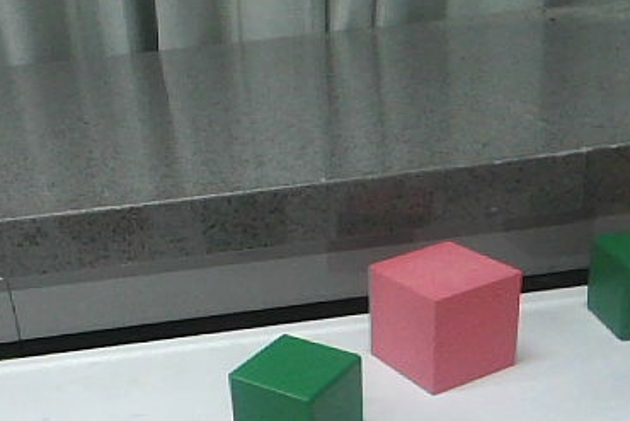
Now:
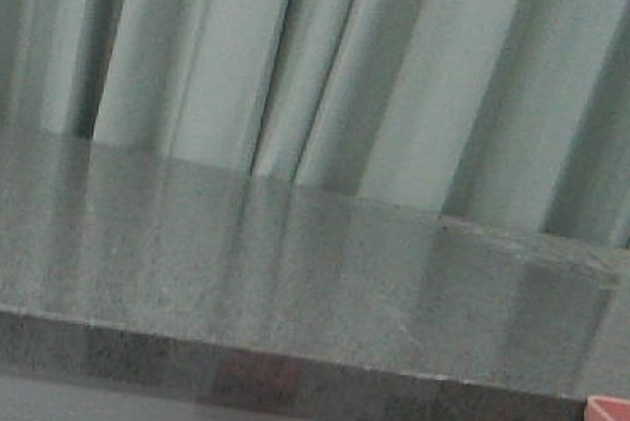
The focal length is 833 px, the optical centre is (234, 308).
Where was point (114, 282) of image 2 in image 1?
[210, 157]
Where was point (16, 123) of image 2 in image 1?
[84, 60]
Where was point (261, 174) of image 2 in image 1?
[338, 29]
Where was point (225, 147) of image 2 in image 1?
[294, 14]
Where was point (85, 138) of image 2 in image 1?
[152, 51]
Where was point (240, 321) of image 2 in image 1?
[349, 157]
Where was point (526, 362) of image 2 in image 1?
out of view
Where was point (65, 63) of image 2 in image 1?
out of view
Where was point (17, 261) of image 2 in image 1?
[110, 166]
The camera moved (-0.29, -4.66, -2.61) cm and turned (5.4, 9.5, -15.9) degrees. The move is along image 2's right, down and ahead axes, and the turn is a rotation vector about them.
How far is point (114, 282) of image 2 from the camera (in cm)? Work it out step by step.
In image 1: (210, 157)
Lens distortion: small
Corrected for the turn = (210, 157) rotated by (-5.4, -9.5, 15.9) degrees = (105, 215)
Disparity in y = 215 − 282 = -67 px
Pixels from centre = 215 − 308 = -93 px
Depth = (focal length × move down − pixels from centre × move ahead) ÷ disparity = (833 × (-4.66) − (-93) × (-2.61)) ÷ (-67) = (-3881.78 − 242.73) ÷ (-67) = -4124.51 ÷ (-67) = 61.6 cm
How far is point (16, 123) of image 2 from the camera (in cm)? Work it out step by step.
In image 1: (84, 60)
Lens distortion: small
Corrected for the turn = (84, 60) rotated by (-5.4, -9.5, 15.9) degrees = (9, 84)
Disparity in y = 84 − 123 = -39 px
Pixels from centre = 84 − 308 = -224 px
Depth = (focal length × move down − pixels from centre × move ahead) ÷ disparity = (833 × (-4.66) − (-224) × (-2.61)) ÷ (-39) = (-3881.78 − 584.64) ÷ (-39) = -4466.42 ÷ (-39) = 114.5 cm
